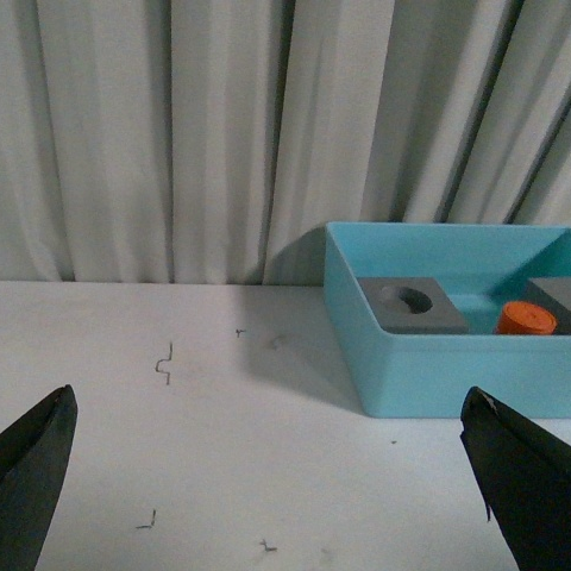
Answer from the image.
What distance is the blue box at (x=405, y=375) from the camera at? Tell me briefly.
I'd estimate 0.413 meters.

How far to the left or right of where the gripper is pointing is the blue box? Reply in plain English.
0.156 meters to the right to line up with the blue box.

